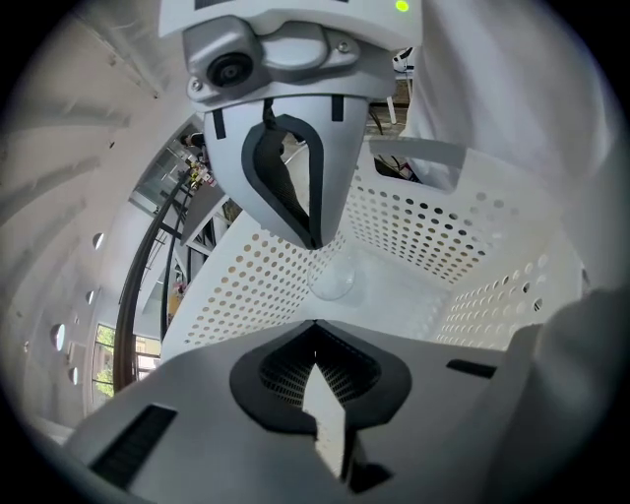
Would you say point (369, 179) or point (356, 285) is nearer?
point (369, 179)

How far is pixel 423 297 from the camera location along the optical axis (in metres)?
0.218

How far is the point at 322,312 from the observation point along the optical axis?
287 millimetres

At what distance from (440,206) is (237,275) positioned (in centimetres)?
24.6

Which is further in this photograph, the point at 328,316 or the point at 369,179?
the point at 328,316

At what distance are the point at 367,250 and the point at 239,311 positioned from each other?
266 millimetres

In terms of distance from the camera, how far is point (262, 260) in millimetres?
198

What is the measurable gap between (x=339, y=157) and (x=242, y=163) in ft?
0.193

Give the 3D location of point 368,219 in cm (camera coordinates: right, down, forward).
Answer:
(8.8, -4.9, 22.3)

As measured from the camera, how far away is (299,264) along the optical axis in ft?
0.845

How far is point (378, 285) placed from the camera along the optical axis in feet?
0.872

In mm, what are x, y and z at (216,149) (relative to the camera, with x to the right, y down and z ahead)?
(-63, -65, 75)

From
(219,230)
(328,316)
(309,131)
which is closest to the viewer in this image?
(309,131)

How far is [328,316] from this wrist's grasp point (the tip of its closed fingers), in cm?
18.7

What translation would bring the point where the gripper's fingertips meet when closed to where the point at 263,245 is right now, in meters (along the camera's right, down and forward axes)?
(-0.073, -0.059, 0.081)

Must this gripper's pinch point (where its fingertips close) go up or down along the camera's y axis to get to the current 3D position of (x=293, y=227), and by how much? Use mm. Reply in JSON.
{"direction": "up", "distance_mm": 70}

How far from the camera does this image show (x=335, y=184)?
0.089 meters

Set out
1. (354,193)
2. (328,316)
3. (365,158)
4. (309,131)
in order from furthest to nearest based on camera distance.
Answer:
(328,316), (354,193), (365,158), (309,131)

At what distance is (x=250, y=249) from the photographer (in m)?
0.179

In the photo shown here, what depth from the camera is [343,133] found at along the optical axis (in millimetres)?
72

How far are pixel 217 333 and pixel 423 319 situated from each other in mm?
331

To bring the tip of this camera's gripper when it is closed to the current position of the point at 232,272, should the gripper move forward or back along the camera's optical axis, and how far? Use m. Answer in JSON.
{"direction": "forward", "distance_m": 0.062}

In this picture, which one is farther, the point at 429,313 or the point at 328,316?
the point at 328,316

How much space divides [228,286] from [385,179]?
0.228 metres

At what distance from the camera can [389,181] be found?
0.143 meters

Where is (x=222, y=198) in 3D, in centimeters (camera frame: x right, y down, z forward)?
(-68.7, -39.5, 100.6)
